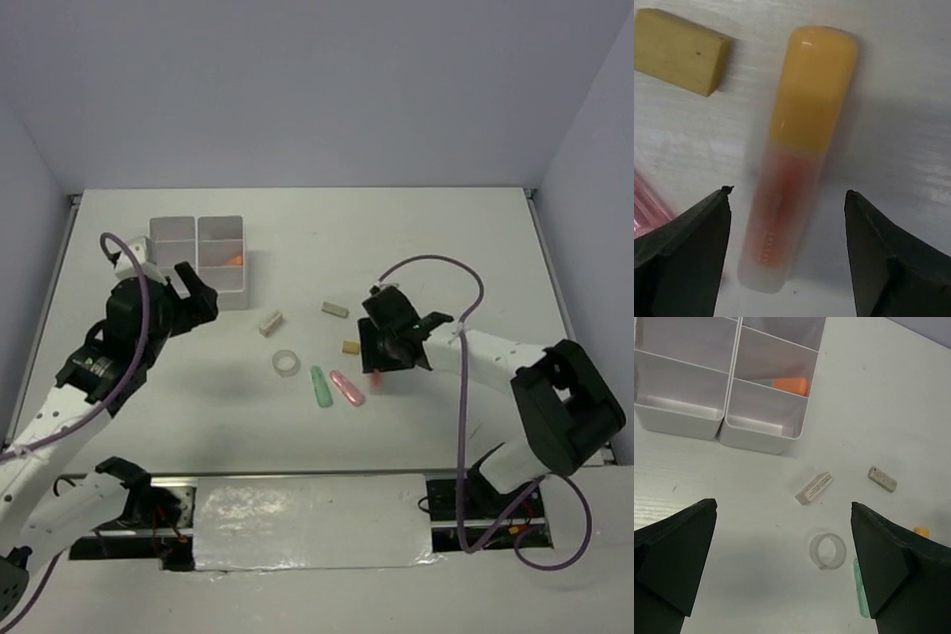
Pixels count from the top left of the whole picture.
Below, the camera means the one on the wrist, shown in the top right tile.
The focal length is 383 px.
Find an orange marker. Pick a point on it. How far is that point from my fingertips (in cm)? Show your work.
Where the fingertips would meet: at (785, 200), depth ≈ 14.9 cm
Orange marker: at (797, 145), depth ≈ 13.9 cm
Forward = object depth - fingertip depth = 13.9 - 14.9 = -1.0 cm
Right of the fingertips ≈ 0.5 cm
Down from the fingertips ≈ -2.1 cm
Straight-line distance = sqrt(forward^2 + right^2 + down^2) = sqrt((-1.0)^2 + 0.5^2 + (-2.1)^2) = 2.4 cm
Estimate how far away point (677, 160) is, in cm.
16.4
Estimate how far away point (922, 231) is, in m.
0.164
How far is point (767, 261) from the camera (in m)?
0.167
